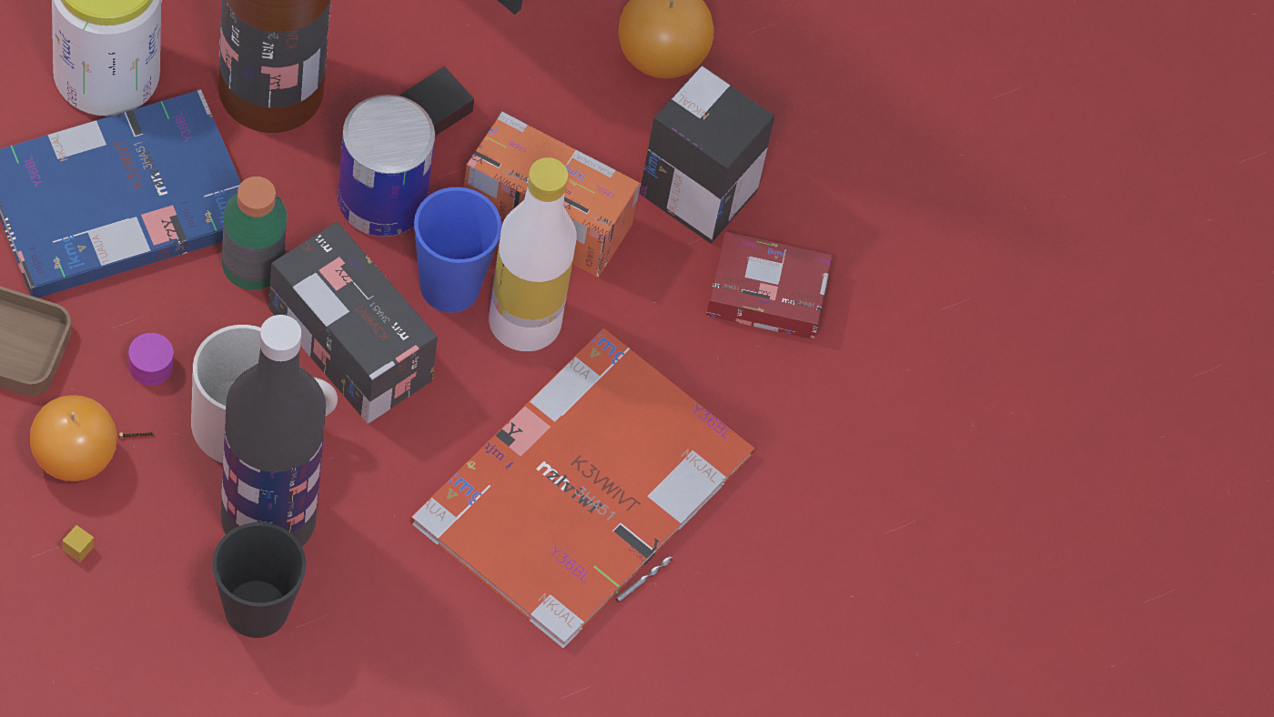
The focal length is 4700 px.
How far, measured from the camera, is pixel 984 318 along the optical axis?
3880 millimetres

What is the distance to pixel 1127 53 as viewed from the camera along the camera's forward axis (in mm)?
4021

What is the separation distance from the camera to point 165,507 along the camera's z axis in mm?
3723

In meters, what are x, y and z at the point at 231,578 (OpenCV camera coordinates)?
(-0.317, 0.172, 3.672)

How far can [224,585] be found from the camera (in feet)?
12.006

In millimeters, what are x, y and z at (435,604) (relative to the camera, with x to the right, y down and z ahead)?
(-159, 194, 3705)

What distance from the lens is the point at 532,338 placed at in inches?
149.75

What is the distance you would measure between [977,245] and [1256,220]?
0.241m

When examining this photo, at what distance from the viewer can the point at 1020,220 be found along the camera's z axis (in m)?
3.929

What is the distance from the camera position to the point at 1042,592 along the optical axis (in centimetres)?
376.3

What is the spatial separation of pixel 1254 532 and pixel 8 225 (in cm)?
104.1

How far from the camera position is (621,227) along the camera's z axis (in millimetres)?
3851

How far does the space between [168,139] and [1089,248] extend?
771 millimetres

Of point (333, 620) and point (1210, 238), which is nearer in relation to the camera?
point (333, 620)

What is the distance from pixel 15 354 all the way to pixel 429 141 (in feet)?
1.224

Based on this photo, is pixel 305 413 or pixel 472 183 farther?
pixel 472 183
